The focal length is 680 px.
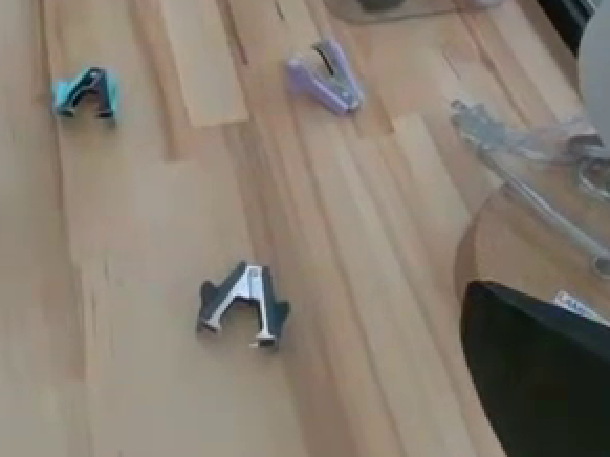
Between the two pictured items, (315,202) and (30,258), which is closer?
(30,258)

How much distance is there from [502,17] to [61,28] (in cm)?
34.6

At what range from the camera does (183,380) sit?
382mm

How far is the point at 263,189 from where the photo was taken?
0.454 meters

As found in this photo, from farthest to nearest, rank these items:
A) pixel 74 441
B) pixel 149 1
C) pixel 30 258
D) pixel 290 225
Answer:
pixel 149 1 > pixel 290 225 > pixel 30 258 > pixel 74 441

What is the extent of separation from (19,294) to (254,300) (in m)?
0.142

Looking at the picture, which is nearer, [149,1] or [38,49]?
[38,49]

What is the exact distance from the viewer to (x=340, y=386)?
15.61 inches

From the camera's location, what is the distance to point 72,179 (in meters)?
0.437

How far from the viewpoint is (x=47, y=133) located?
452 mm

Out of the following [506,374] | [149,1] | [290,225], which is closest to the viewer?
[506,374]

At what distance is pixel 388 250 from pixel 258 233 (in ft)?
0.266

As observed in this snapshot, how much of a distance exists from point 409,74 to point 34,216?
29.1 centimetres

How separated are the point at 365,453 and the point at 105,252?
189mm

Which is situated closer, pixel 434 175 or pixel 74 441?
pixel 74 441

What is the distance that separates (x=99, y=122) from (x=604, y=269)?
32.4 centimetres

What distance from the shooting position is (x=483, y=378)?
109 millimetres

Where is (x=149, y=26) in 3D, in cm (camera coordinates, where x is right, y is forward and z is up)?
(-12.1, 51.6, 15.9)

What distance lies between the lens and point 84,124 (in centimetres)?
46.0

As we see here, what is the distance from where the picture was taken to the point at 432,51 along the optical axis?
538 millimetres

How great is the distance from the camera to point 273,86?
0.500 metres

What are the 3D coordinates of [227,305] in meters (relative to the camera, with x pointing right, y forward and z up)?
(-0.045, 0.390, -0.044)

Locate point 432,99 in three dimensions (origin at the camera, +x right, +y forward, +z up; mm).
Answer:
(89, 514, 93)
